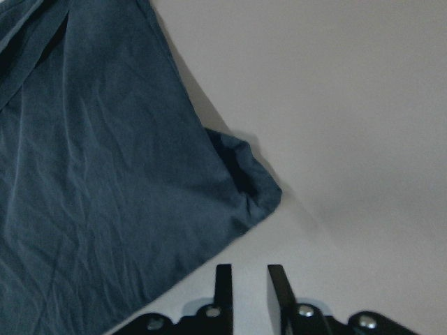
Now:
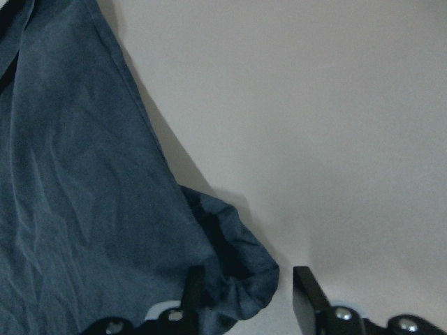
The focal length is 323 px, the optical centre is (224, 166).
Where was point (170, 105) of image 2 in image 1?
[196, 61]
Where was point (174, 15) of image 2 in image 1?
out of view
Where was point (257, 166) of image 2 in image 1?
[268, 111]
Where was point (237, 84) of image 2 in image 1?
[253, 42]
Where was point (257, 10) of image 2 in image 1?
out of view
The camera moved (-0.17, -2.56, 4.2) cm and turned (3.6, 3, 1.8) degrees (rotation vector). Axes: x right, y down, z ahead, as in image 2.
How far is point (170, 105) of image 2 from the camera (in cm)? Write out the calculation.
Match in image 1: (196, 61)
Lens distortion: small
With the camera's turn undone = (196, 61) rotated by (-3.6, -3, -1.8) degrees = (177, 84)
Shift in y = 84 - 105 = -21 px
Pixels from centre = 84 - 166 = -82 px
Depth = (focal length · move down - pixels from centre · move ahead) / shift = (323 · (-2.56) - (-82) · 4.2) / (-21) = (-826.88 - (-344.4)) / (-21) = -482.48 / (-21) = 23.0 cm
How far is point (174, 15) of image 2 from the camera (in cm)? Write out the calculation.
Match in image 1: out of view, so can't triangulate
Depth by eye ≈ 25.0 cm
